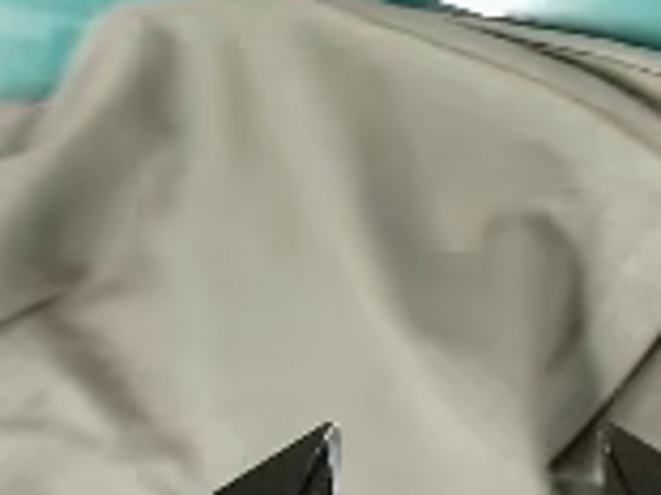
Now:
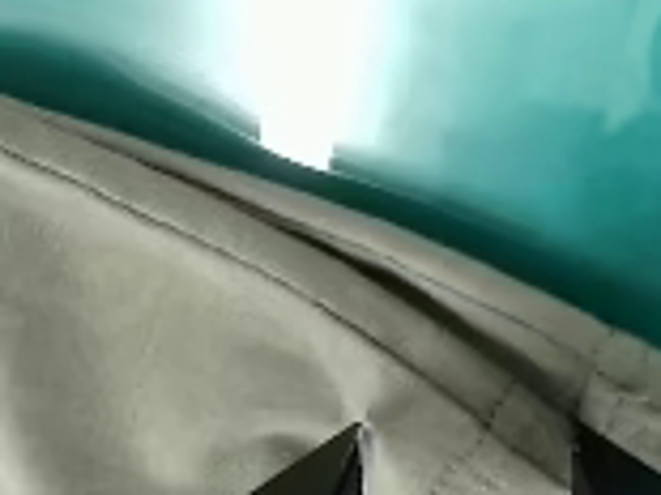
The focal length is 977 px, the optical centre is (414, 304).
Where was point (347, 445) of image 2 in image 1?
on the gripper
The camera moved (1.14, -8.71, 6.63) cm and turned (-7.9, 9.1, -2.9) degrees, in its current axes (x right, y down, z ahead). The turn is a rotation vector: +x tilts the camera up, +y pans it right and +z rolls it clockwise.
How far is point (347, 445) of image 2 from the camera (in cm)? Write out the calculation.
In image 1: it moves with the camera, so can't triangulate
Depth by eye ≈ 15.6 cm
